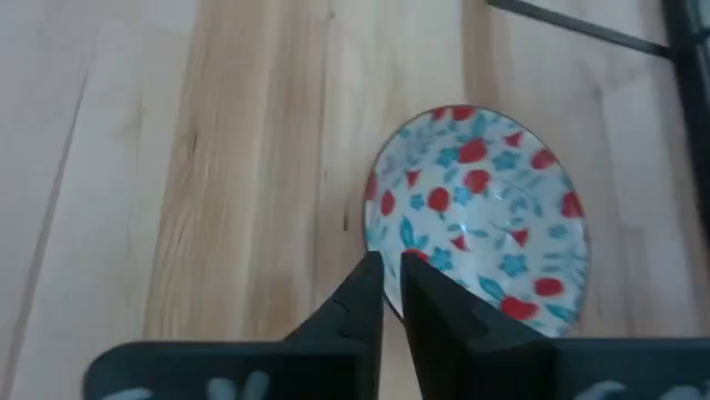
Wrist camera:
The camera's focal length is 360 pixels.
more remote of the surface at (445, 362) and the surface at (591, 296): The surface at (591, 296).
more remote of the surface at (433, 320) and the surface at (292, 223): The surface at (292, 223).
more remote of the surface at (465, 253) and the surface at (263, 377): The surface at (465, 253).
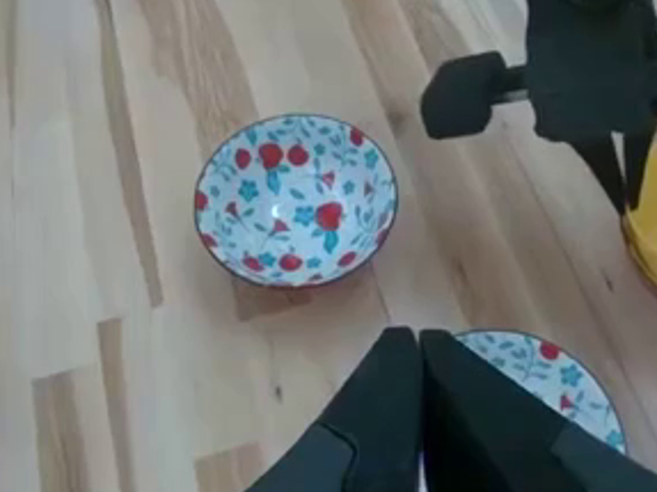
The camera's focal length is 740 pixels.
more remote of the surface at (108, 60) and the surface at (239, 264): The surface at (108, 60).
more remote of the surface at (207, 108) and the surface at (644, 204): The surface at (207, 108).
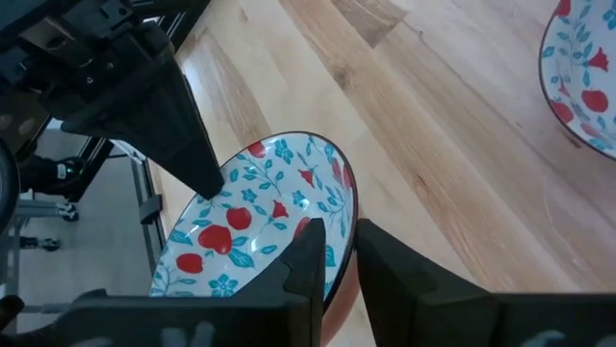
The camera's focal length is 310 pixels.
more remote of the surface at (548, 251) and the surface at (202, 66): The surface at (202, 66).
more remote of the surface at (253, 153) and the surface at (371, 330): The surface at (371, 330).
